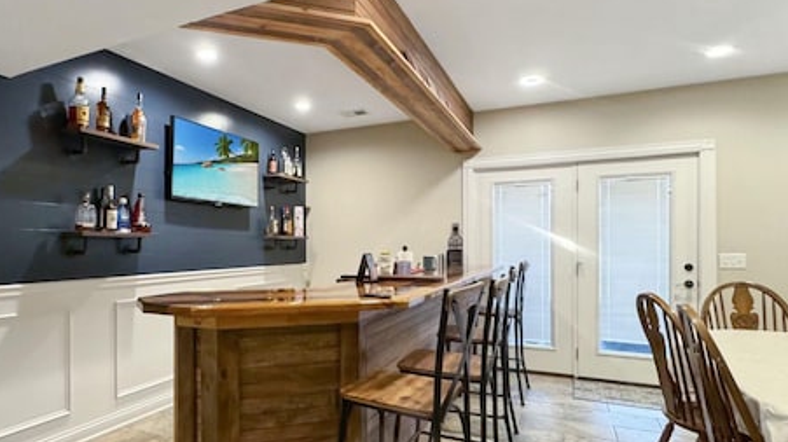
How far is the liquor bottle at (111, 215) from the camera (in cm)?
298.6
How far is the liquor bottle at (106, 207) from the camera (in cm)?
299.2
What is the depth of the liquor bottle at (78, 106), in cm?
281.6
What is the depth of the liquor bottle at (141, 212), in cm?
322.6
